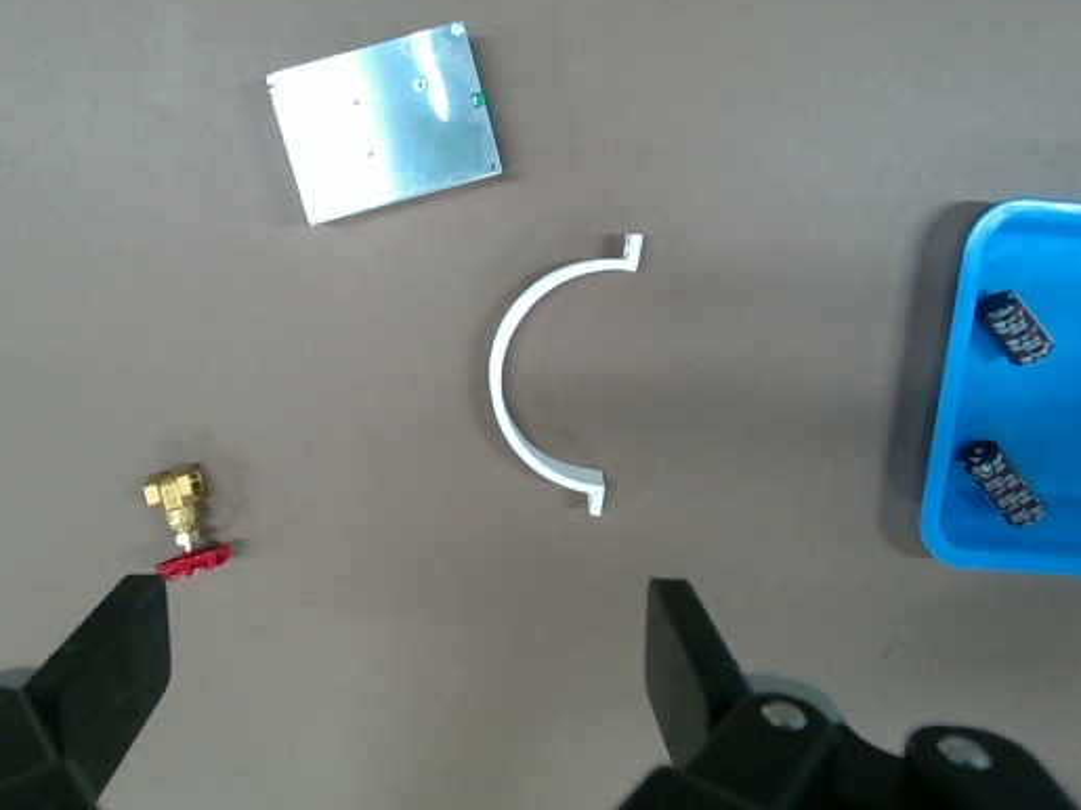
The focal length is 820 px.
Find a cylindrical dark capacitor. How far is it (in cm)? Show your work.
Position in the image: (985, 462)
Edge pixels: (971, 444), (1033, 523)
Span in pixels = √((1033 − 971)² + (523 − 444)²) = 100 px
Real span ≈ 7.1 cm
Depth = focal length × real span ÷ span in pixels = 820 × 7.1 ÷ 100 = 58.2 cm
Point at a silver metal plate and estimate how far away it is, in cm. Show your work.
Position in the image: (383, 122)
Edge pixels: (288, 150), (484, 96)
Span in pixels = √((484 − 288)² + (150 − 96)²) = 203 px
Real span ≈ 13.0 cm
Depth = focal length × real span ÷ span in pixels = 820 × 13.0 ÷ 203 = 52.5 cm
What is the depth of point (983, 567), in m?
0.579
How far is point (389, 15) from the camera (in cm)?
54.4
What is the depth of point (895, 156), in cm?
56.4
